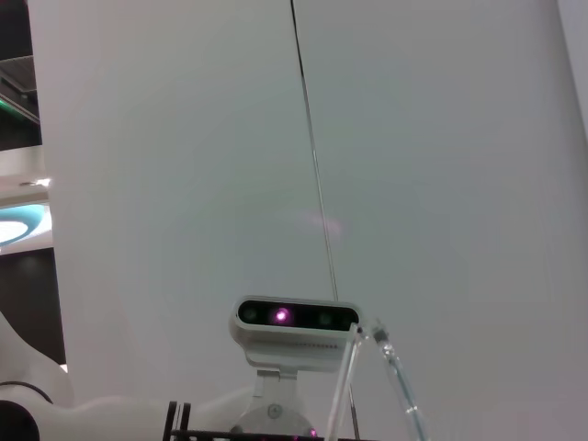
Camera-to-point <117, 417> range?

About 17.7 in from the camera.

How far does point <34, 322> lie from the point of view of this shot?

It's roughly 157.8 in from the lens.

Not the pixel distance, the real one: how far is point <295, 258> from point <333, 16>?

Around 13.5 in.

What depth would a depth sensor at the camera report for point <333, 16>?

30.7 in, roughly.

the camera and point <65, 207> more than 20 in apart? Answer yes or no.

Yes.

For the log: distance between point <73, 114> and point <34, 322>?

Approximately 145.0 in.

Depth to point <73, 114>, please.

It's about 31.4 in away.

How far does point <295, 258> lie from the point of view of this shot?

29.7 in from the camera.

